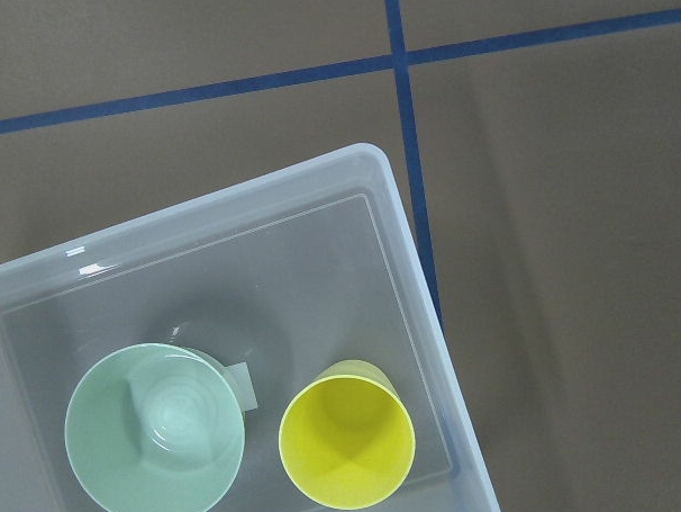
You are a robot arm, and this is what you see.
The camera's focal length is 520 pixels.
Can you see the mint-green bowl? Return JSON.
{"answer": true}

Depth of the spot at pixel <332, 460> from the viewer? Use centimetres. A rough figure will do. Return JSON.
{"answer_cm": 33}

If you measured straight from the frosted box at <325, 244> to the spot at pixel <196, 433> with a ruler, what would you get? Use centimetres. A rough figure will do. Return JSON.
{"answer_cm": 17}

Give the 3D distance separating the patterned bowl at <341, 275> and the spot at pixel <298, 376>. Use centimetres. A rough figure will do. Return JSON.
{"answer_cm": null}

